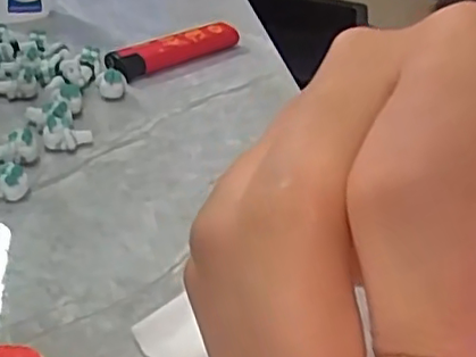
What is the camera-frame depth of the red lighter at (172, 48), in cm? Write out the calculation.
Edges: (107, 67), (233, 26)
Real size across the view: about 6.8 cm
Apparent size = sqrt((233 - 107)^2 + (67 - 26)^2) = 133 px
Focal length: about 690 px
Depth = focal length * real size / apparent size = 690 * 6.8 / 133 = 35.3 cm
